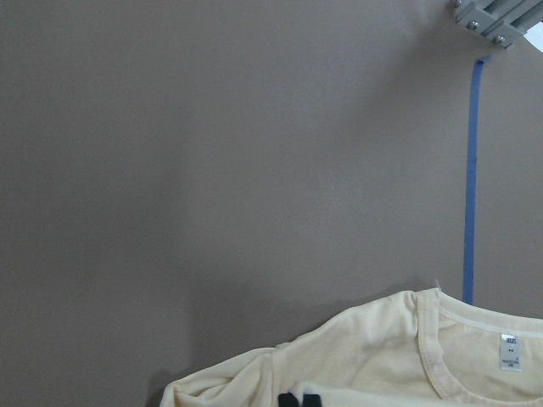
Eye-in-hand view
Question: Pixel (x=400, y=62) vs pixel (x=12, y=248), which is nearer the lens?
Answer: Pixel (x=12, y=248).

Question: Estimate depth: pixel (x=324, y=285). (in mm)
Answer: 263 millimeters.

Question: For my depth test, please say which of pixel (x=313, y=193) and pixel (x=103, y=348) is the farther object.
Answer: Pixel (x=313, y=193).

